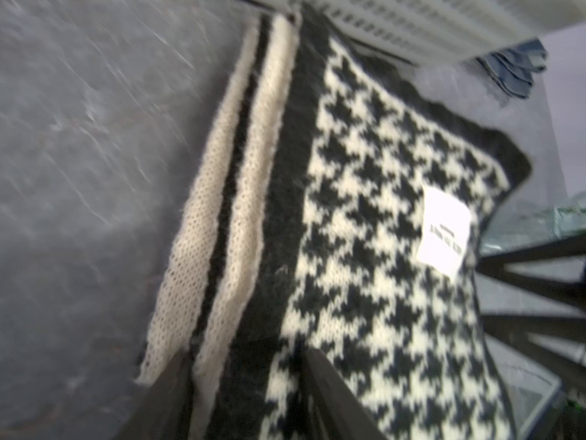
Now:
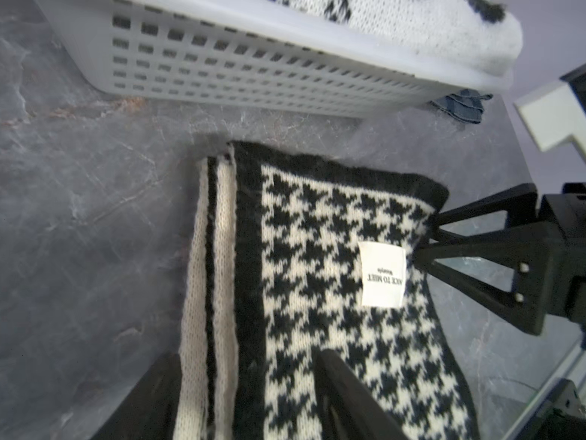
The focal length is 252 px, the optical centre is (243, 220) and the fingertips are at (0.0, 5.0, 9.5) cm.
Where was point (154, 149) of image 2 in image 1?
[195, 51]
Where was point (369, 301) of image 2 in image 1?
[425, 258]
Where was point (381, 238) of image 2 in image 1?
[449, 190]
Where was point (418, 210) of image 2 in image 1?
[493, 175]
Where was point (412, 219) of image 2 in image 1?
[485, 184]
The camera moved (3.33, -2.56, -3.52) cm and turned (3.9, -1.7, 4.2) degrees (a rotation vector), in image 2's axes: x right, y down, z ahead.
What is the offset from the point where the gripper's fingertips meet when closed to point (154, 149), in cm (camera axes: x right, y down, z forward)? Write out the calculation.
Same point in image 1: (195, 51)
Lens distortion: small
With the camera's turn undone = (195, 51) rotated by (-3.9, 1.7, -4.2) degrees = (193, 79)
Parallax in y = 79 - 149 = -70 px
Pixels from centre = 79 - 220 = -141 px
Depth = (focal length * move down - pixels from centre * move ahead) / parallax = (252 * (-2.56) - (-141) * (-3.52)) / (-70) = (-645.12 - 496.32) / (-70) = -1141.44 / (-70) = 16.3 cm
Right of the camera ≈ -5.7 cm
Down from the camera ≈ -4.2 cm
Offset = (right, down, depth) - fingertips = (-5.7, -4.2, 16.3) - (0.0, 5.0, 9.5) = (-5.7, -9.2, 6.8) cm
Between the fingers? no
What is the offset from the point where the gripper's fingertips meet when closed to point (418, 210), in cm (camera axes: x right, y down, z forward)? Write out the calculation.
Same point in image 1: (493, 175)
Lens distortion: small
With the camera's turn undone = (493, 175) rotated by (-3.9, 1.7, -4.2) degrees = (502, 173)
Parallax in x = 502 - 418 = 84 px
Pixels from centre = 502 - 243 = 259 px
Depth = (focal length * move right - pixels from centre * move ahead) / parallax = (252 * 3.33 - 259 * (-3.52)) / 84 = (839.16 - (-911.68)) / 84 = 1750.84 / 84 = 20.8 cm
Right of the camera = (x - centre x) * depth / focal length = (418 - 243) * 20.8 / 252 = 14.4 cm
Down from the camera = (y - centre y) * depth / focal length = (210 - 220) * 20.8 / 252 = -0.8 cm
Offset = (right, down, depth) - fingertips = (14.4, -0.8, 20.8) - (0.0, 5.0, 9.5) = (14.4, -5.8, 11.3) cm
Between the fingers? no
